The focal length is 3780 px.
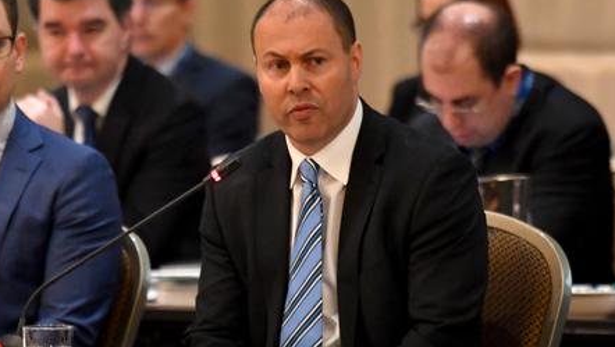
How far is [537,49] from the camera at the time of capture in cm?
1681

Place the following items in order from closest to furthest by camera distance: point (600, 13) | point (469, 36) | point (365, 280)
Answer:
point (365, 280) → point (469, 36) → point (600, 13)

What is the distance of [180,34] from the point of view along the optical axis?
15.5 m

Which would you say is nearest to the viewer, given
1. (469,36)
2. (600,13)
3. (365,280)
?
(365,280)

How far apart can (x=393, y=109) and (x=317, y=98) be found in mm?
6445

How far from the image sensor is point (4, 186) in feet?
28.3

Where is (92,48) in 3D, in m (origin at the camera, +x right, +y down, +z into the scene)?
(-0.67, -0.39, 11.84)

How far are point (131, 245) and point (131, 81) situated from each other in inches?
127

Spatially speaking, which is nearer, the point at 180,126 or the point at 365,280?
the point at 365,280

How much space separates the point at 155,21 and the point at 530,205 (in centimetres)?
460

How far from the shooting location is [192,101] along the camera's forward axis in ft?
39.2

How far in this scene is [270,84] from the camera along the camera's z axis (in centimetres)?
783

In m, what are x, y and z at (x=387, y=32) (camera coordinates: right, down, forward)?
(0.37, -0.65, 17.55)

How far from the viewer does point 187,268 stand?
10805 millimetres

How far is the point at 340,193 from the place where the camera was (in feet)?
25.8

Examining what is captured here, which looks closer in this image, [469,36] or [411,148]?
[411,148]

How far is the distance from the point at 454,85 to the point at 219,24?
731cm

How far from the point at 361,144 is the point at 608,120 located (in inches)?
348

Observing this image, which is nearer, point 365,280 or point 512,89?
point 365,280

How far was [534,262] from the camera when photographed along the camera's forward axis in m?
8.04

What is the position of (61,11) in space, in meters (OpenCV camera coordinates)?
(-0.77, -0.51, 11.93)

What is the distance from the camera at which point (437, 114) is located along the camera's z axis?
36.7 ft

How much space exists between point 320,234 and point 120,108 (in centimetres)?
407
